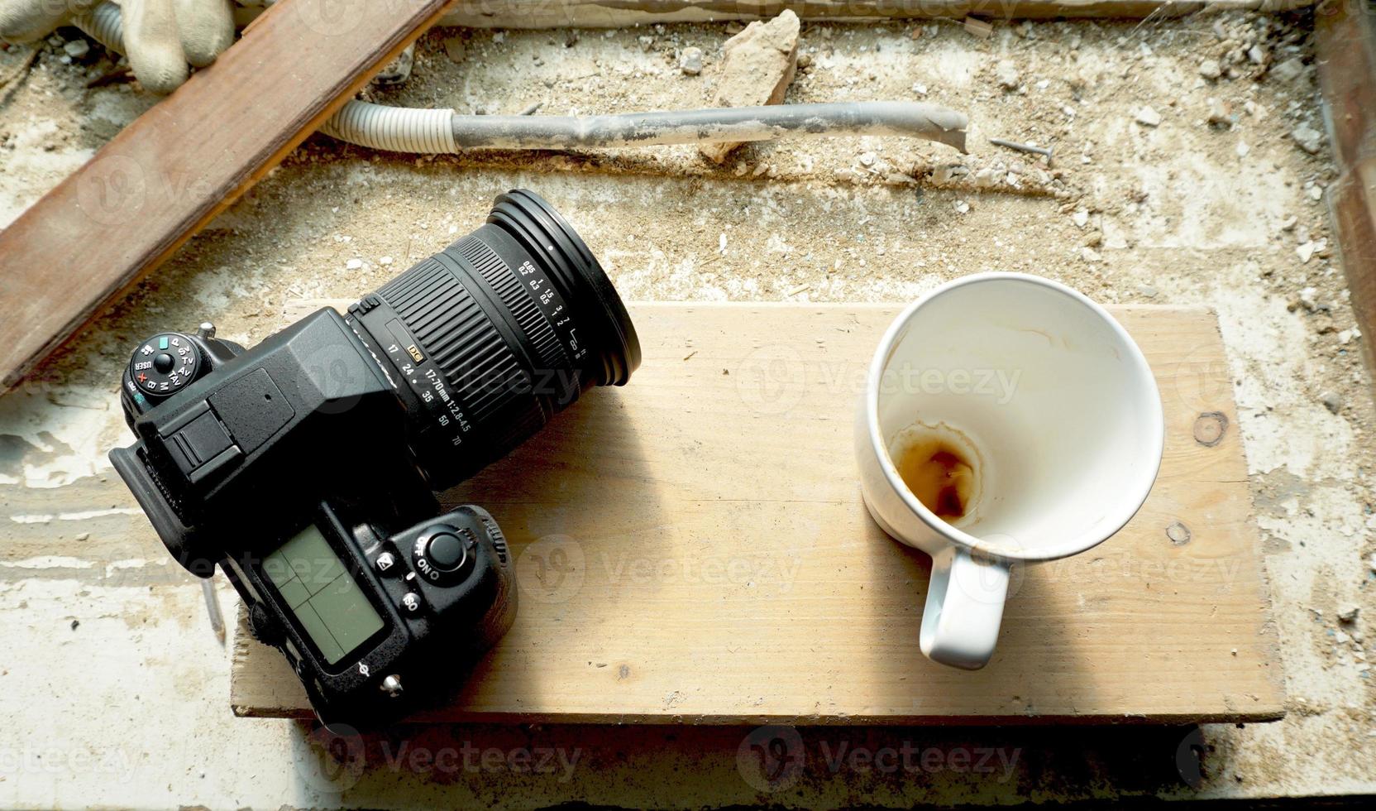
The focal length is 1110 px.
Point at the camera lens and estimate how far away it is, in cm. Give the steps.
Pixel: (495, 336)
Opposite edges: (410, 419), (586, 248)
Size in the image = sqrt((586 - 410)**2 + (419 - 248)**2) = 245 px
True size ~ 8.8 cm
Depth = focal length * true size / size in the image = 1110 * 8.8 / 245 = 39.9 cm
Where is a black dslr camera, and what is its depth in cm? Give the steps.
Pixel: (375, 454)
Opposite edges: (238, 591), (581, 240)
Size in the image = sqrt((581 - 238)**2 + (591 - 240)**2) = 491 px
True size ~ 16.3 cm
Depth = focal length * true size / size in the image = 1110 * 16.3 / 491 = 36.8 cm
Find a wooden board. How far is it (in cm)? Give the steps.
Pixel: (801, 574)
Opposite edges: (240, 632), (1255, 558)
Size in the image = sqrt((1255 - 240)**2 + (632 - 558)**2) = 1018 px
True size ~ 38.7 cm
Depth = focal length * true size / size in the image = 1110 * 38.7 / 1018 = 42.2 cm
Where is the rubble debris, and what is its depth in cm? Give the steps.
Pixel: (756, 70)
Opposite edges: (708, 157), (789, 10)
Size in the image = sqrt((789 - 708)**2 + (157 - 10)**2) = 168 px
True size ~ 8.7 cm
Depth = focal length * true size / size in the image = 1110 * 8.7 / 168 = 57.5 cm
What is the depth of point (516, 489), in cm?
43.2
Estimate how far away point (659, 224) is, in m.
0.580
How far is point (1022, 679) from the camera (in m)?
0.416
